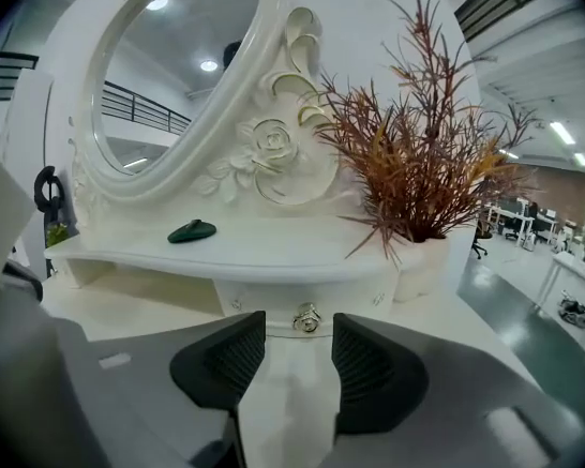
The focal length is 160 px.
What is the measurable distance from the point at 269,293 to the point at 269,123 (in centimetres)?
19.4

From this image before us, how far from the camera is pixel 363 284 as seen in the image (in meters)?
0.12

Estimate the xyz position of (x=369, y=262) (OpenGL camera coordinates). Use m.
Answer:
(0.050, -0.019, -0.099)

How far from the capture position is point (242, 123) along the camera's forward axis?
0.610 ft

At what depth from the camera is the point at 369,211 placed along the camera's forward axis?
0.20 meters

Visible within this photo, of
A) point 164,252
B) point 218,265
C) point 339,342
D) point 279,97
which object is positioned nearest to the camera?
point 339,342

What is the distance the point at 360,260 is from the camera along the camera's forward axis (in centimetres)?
10.1

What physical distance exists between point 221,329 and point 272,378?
0.271 ft

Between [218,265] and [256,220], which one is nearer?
[218,265]

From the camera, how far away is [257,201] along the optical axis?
0.22 meters

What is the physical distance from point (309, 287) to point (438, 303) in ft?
0.59

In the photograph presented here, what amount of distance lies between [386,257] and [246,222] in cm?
17.3

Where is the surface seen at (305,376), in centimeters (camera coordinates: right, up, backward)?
(0.9, -11.4, -10.5)

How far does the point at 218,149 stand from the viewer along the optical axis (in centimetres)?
19.8

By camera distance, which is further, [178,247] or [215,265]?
[178,247]

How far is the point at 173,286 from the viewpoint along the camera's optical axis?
229mm

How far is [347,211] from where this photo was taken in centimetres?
21.5

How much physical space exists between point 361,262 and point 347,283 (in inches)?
1.03

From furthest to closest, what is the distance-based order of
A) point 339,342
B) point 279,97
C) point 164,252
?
point 279,97, point 164,252, point 339,342

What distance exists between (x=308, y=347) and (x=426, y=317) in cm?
13.7

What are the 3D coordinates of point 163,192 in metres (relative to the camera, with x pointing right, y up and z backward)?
(-0.201, 0.065, -0.214)

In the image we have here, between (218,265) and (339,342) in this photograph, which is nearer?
(339,342)

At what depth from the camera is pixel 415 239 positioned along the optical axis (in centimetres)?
14.1
